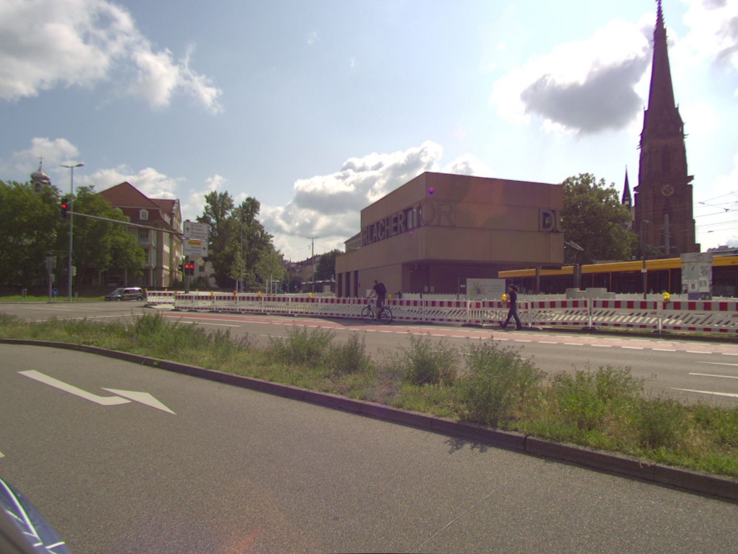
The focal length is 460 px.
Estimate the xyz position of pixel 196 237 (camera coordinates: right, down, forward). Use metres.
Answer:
(-12.30, -2.76, 33.32)

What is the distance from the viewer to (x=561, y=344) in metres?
12.5

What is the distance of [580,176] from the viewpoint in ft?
252

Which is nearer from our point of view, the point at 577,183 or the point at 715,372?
the point at 715,372

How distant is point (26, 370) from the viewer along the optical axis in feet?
28.2

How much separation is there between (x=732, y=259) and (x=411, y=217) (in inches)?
646

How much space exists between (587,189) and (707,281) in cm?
6457

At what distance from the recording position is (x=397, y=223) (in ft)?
93.9

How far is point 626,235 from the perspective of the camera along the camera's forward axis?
229 feet

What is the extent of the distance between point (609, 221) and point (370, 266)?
188 ft

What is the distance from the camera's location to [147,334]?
39.3 feet

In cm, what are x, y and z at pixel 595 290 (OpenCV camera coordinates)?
(1221, 69, 2436)

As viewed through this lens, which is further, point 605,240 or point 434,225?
point 605,240

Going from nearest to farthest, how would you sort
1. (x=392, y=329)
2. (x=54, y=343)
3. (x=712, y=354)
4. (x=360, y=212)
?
(x=712, y=354) → (x=54, y=343) → (x=392, y=329) → (x=360, y=212)

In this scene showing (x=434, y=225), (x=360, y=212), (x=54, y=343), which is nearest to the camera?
(x=54, y=343)

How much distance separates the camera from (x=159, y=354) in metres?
9.79

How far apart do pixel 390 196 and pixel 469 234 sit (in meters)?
6.87

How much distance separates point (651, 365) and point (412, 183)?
62.2 feet

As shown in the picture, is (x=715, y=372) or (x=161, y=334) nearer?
(x=715, y=372)

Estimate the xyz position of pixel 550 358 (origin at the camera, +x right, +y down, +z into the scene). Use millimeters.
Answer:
(3934, 1705, 9813)

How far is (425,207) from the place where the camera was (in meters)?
24.8

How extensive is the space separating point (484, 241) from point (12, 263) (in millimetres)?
82636

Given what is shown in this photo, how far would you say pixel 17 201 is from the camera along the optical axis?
76117 millimetres
